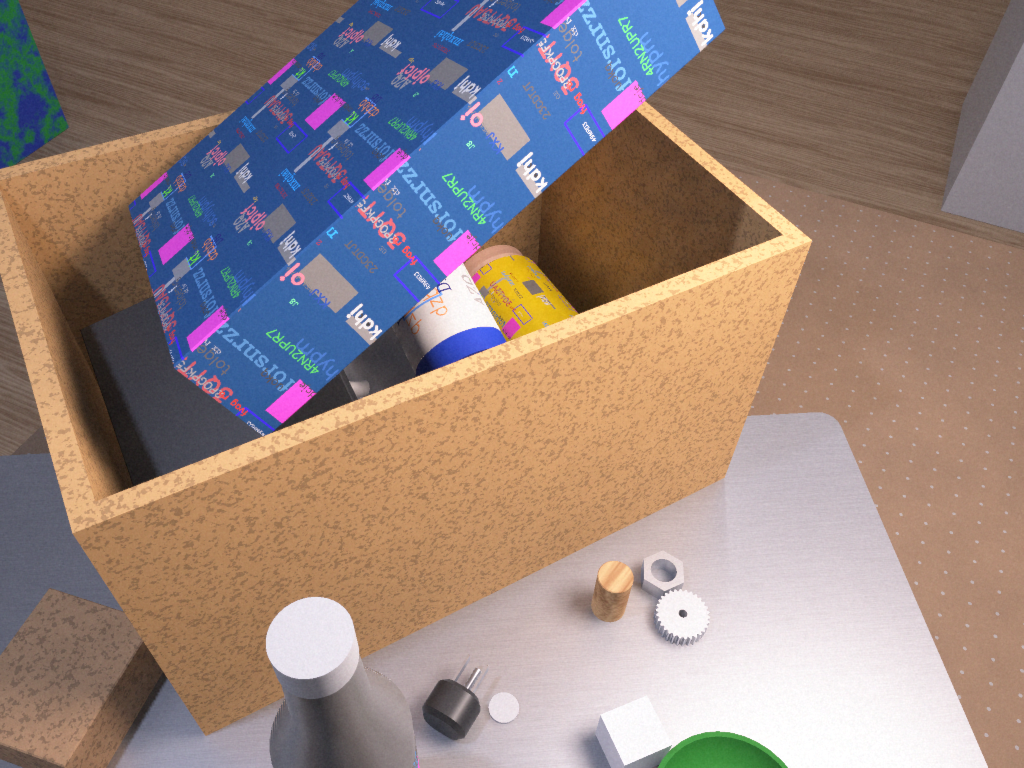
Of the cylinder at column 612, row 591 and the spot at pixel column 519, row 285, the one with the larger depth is the spot at pixel column 519, row 285.
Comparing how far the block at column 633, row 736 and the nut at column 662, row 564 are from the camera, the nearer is the block.
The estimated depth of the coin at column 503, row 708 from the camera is 516 mm.
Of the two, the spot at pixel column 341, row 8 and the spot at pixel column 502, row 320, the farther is the spot at pixel column 341, row 8.
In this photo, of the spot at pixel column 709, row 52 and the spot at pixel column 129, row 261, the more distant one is the spot at pixel column 709, row 52.
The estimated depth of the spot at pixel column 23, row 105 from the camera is 1958 mm.
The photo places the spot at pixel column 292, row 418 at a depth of 461 mm.
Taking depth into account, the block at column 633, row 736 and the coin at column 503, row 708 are 80 mm apart.
